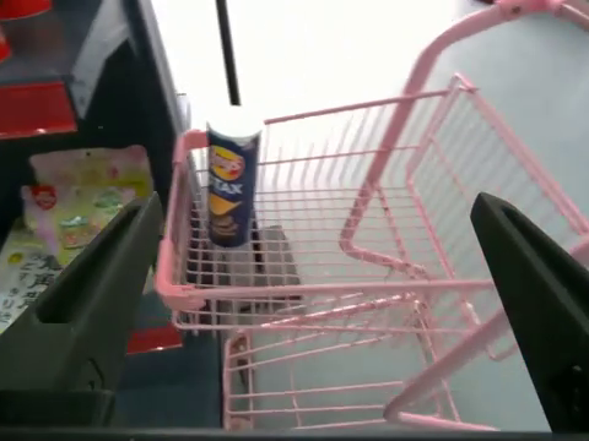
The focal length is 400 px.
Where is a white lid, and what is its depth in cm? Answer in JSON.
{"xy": [233, 121], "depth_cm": 47.4}
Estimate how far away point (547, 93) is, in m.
2.066
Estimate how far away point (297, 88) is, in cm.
213.8
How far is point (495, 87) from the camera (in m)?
2.107
